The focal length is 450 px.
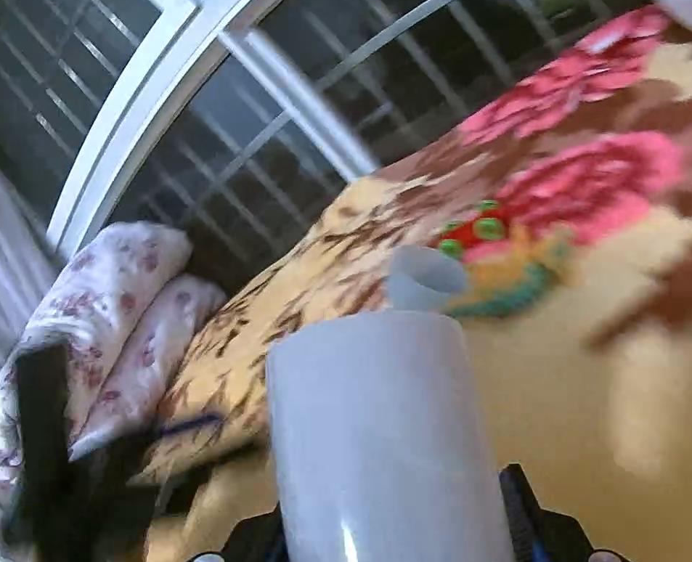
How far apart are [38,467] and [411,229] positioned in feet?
1.472

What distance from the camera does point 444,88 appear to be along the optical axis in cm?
77.5

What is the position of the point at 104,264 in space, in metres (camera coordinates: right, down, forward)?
(-0.489, -0.055, 0.818)

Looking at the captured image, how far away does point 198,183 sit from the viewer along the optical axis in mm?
1061

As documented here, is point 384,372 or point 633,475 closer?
point 384,372

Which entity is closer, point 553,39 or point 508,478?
point 508,478

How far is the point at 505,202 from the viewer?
15.84 inches

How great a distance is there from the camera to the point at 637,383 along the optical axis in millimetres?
141

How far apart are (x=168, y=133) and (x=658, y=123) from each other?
0.999 meters

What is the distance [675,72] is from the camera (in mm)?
365

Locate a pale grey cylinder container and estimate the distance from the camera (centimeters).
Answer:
[390,483], 6.8 centimeters

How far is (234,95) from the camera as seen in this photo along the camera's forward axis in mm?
898

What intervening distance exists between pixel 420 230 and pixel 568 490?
0.400 metres

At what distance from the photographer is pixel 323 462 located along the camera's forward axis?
73 mm

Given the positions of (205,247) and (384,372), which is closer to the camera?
(384,372)

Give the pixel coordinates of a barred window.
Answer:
(274,107)

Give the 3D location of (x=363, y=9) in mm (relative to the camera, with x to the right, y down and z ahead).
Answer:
(12, -509, 723)

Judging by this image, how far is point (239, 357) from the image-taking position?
0.609 metres
